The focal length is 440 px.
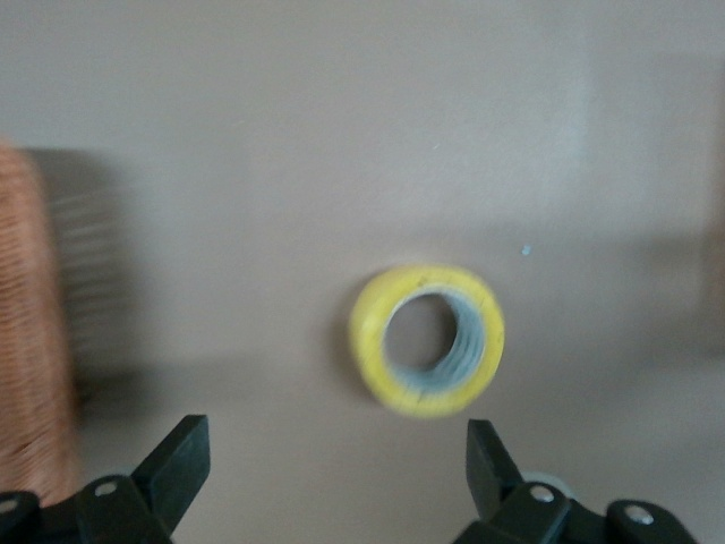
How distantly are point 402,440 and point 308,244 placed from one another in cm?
18.2

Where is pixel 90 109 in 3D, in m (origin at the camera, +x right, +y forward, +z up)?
(-0.189, 0.297, 0.115)

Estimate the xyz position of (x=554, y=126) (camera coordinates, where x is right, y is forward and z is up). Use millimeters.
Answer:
(160, 371, 128)

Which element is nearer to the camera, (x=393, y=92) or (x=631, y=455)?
(x=393, y=92)

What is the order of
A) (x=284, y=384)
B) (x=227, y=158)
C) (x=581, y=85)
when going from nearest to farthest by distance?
(x=227, y=158), (x=284, y=384), (x=581, y=85)

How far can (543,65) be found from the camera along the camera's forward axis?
14.29 inches

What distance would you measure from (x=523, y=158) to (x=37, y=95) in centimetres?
36.1

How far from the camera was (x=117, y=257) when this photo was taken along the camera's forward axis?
308 mm

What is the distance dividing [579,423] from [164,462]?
1.276 feet

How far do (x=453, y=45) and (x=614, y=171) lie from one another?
18.0cm

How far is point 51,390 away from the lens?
25.5cm

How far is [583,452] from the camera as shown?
40.7cm

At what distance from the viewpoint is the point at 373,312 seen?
324 millimetres

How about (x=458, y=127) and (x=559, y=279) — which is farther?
(x=559, y=279)

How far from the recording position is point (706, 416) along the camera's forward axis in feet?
1.42

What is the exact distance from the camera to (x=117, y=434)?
1.041 ft

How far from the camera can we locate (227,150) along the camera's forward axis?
32.0cm

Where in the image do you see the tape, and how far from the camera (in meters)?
(427, 340), 0.366 meters
